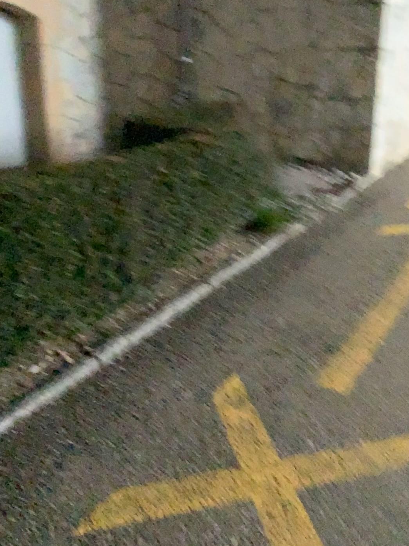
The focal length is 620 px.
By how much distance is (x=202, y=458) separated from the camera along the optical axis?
2.20 metres

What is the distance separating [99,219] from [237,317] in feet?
3.02

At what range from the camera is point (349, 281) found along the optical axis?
3613 mm

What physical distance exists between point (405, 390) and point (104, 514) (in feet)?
4.29

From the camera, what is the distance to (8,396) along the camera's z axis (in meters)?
2.45

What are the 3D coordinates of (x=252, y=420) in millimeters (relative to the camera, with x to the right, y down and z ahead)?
(175, 537, 2299)

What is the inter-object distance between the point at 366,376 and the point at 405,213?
2.33 meters

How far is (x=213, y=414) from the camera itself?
2.40 meters

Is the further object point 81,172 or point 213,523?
point 81,172

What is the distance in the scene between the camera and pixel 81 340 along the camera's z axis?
269 cm

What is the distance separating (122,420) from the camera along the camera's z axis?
2.39m

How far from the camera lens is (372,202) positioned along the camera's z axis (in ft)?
16.1

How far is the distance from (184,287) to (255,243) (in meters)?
0.78

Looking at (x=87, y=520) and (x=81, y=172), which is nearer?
(x=87, y=520)

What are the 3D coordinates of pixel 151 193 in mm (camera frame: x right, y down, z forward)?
(-258, -393, 3066)

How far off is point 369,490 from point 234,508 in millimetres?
447

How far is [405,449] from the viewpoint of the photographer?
2.16 metres

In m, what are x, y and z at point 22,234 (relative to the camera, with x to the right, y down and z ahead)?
(-0.71, -0.15, 2.44)

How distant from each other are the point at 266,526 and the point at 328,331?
1383 millimetres

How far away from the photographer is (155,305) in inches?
124
